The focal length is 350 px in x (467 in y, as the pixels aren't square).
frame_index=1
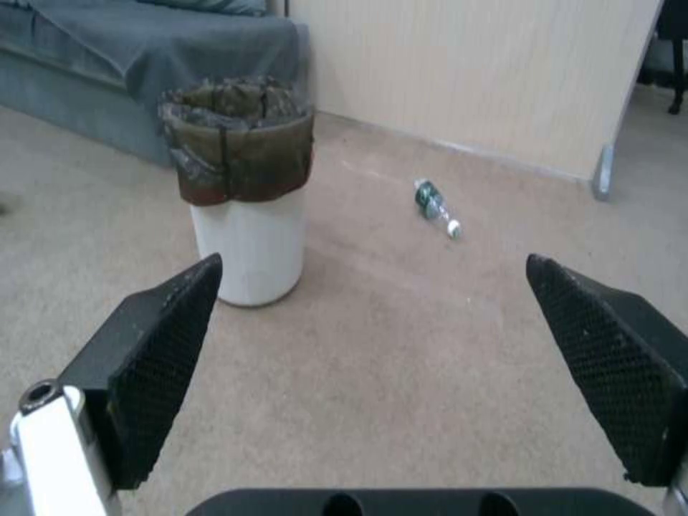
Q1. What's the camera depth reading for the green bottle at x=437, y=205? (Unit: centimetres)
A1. 94.3 centimetres.

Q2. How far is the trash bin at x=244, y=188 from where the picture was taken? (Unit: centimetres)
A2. 52.7 centimetres.

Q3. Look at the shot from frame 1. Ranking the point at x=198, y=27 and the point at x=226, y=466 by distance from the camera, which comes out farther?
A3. The point at x=198, y=27.

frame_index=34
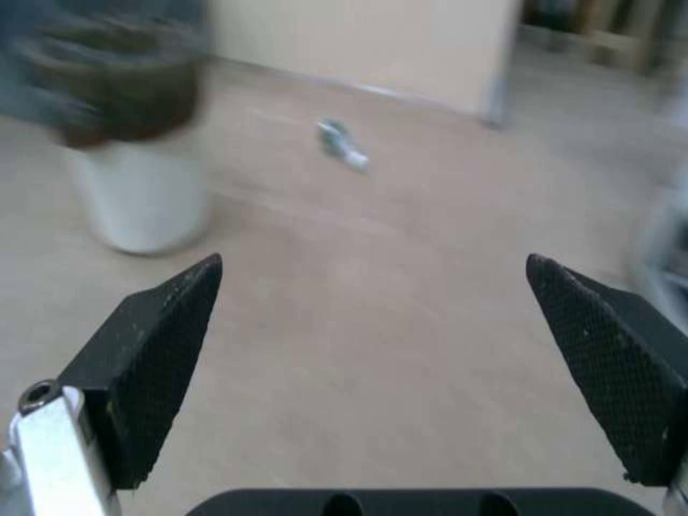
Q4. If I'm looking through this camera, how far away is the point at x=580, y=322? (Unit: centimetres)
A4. 9.5 centimetres.

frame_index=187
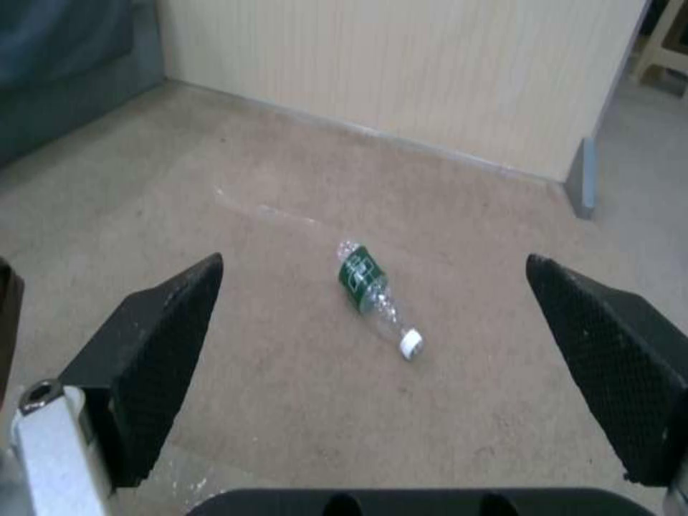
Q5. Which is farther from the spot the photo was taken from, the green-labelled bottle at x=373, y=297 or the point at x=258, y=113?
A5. The point at x=258, y=113.

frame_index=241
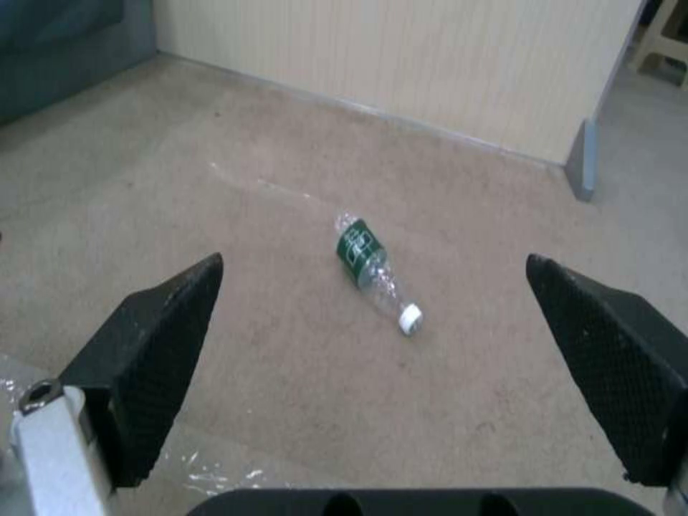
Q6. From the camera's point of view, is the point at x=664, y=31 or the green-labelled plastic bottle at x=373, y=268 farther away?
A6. The point at x=664, y=31.

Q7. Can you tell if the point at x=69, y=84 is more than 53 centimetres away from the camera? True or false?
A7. True.

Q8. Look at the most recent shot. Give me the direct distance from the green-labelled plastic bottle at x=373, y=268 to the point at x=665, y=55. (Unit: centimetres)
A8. 263.0 centimetres.

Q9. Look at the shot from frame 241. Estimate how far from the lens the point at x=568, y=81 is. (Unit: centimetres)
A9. 90.7 centimetres.

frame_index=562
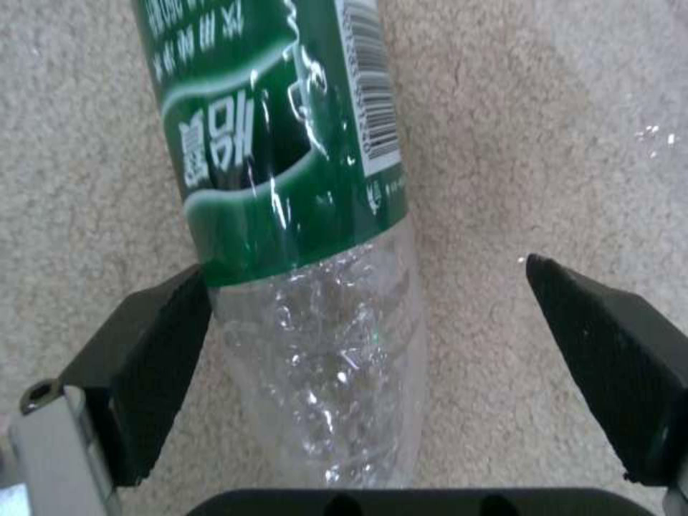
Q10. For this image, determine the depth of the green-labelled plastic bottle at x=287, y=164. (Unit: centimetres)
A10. 8.6 centimetres.

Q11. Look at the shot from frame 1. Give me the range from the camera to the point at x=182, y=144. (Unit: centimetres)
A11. 48.7 centimetres.

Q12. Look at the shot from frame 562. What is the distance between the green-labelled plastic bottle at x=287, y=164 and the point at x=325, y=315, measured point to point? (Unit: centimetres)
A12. 3.2 centimetres.

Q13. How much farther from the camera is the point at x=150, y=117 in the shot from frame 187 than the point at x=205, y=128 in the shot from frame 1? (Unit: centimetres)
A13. 43.0 centimetres.

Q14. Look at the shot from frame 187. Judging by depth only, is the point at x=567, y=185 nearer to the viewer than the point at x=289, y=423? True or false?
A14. False.

